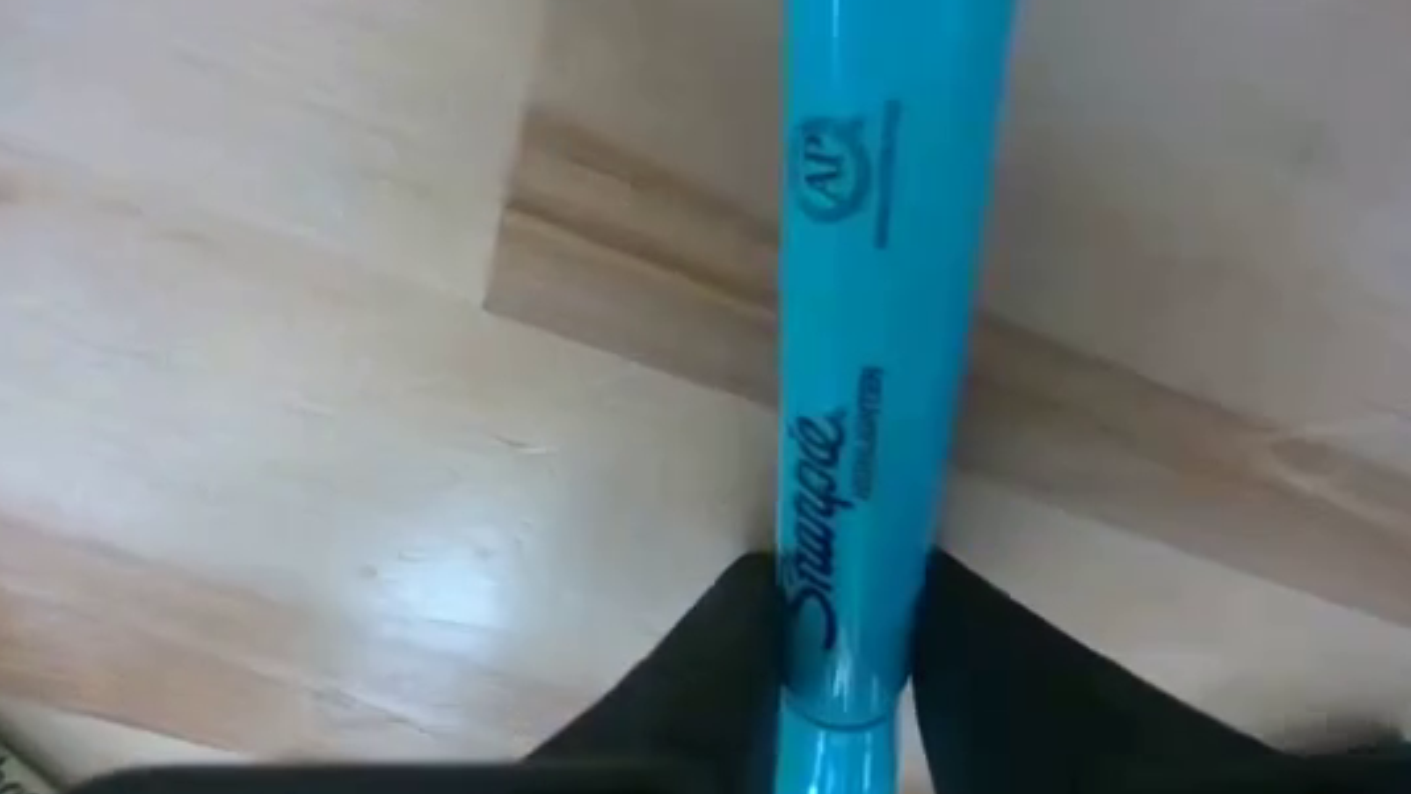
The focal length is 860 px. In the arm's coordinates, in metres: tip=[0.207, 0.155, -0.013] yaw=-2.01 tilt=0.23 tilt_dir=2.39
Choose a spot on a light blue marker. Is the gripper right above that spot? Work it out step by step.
Light blue marker: at (876, 349)
Where the gripper would land: (843, 579)
Gap right in the image ≈ 0.001 m
Gap up in the image ≈ 0.039 m
Image right, in the arm's axes = (cos(yaw), sin(yaw)) = (cos(-2.01), sin(-2.01)) = (-0.425, -0.905)
Image up, in the arm's axes = (-sin(yaw), cos(yaw)) = (0.905, -0.425)
Move = gap right · image right + gap up · image up = 0.001 · (-0.425, -0.905) + 0.039 · (0.905, -0.425) = (0.035, -0.017) m
New position = tip + move = (0.207, 0.155) + (0.035, -0.017) = (0.242, 0.138) m
Length of the move = √(0.035² + (-0.017)²) = 0.039 m
Lined up (within 0.02 m)? 0.039 ≥ 0.02, so no
